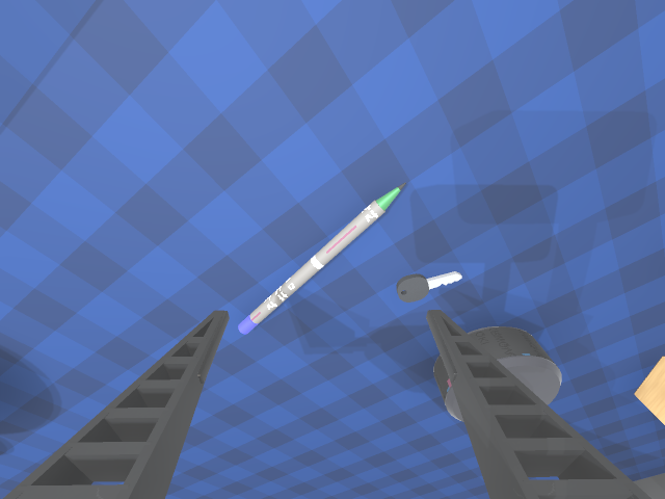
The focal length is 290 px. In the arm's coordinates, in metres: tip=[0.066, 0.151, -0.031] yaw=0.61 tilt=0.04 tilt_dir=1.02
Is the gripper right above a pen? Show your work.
Pen: at (320, 259)
Going straight down, the gripper lands at: (325, 264)
Offset right in the picture ~ -0.003 m
Offset up in the picture ~ 0.006 m
Picture right, in the arm's axes = (cos(yaw), sin(yaw)) = (cos(0.61), sin(0.61)) = (0.820, 0.573)
Picture up, in the arm's axes = (-sin(yaw), cos(yaw)) = (-0.573, 0.820)
Move = offset right * picture right + offset up * picture up = -0.003 * (0.820, 0.573) + 0.006 * (-0.573, 0.820) = (-0.006, 0.003) m
Target = tip + move = (0.066, 0.151) + (-0.006, 0.003) = (0.060, 0.154) m
Length of the move = sqrt((-0.006)**2 + 0.003**2) = 0.007 m
Lined up (within 0.02 m)? 0.007 < 0.02, so yes
